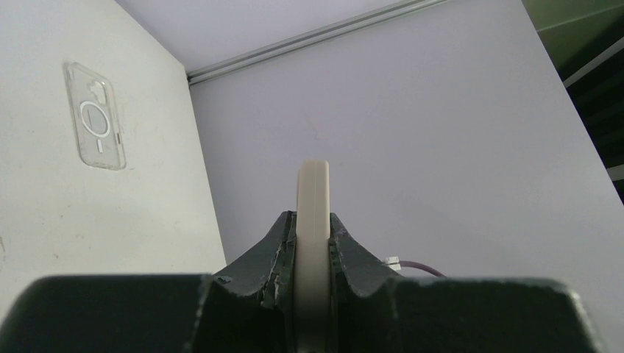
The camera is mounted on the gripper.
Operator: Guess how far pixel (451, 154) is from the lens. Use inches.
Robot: 30.8 in or so.
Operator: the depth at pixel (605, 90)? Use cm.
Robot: 132.7 cm or so.
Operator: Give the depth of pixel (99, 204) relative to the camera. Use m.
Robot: 0.428 m from the camera.
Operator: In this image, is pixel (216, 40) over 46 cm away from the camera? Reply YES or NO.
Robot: YES
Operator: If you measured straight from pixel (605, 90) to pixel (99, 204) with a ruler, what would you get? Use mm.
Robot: Just about 1803 mm.
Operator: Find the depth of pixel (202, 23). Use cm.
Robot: It's about 72.5 cm away.
